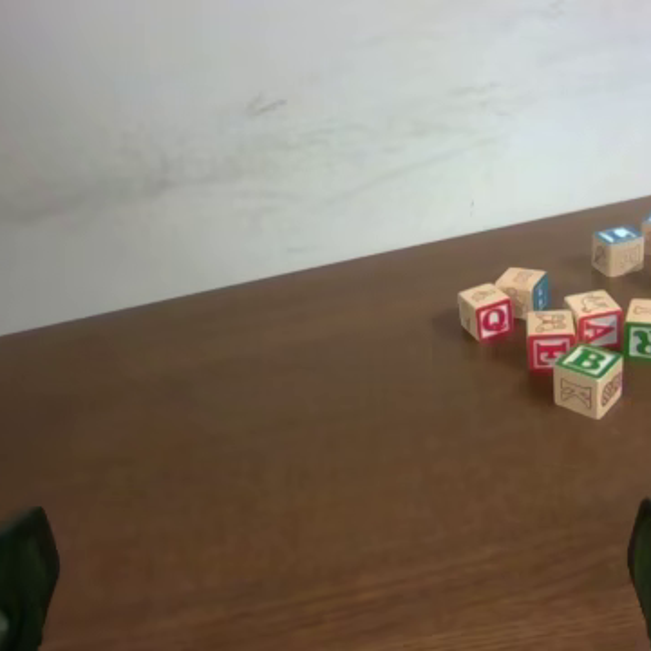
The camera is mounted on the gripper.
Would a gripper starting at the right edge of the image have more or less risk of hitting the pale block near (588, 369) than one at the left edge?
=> more
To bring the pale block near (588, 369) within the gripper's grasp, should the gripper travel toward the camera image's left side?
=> no
